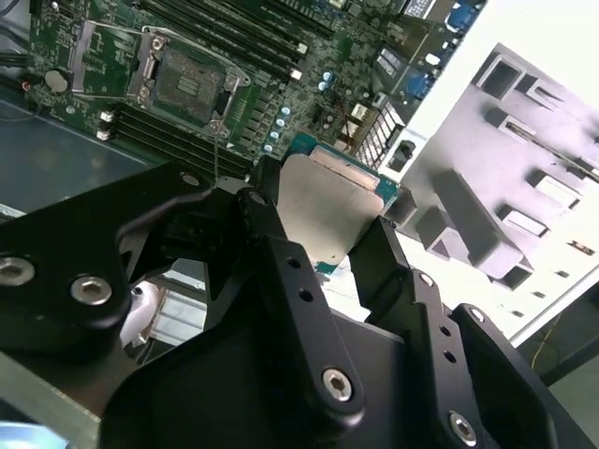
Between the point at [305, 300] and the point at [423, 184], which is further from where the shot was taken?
point at [423, 184]
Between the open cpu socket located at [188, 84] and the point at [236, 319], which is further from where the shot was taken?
open cpu socket located at [188, 84]
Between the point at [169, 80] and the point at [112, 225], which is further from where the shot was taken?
point at [169, 80]
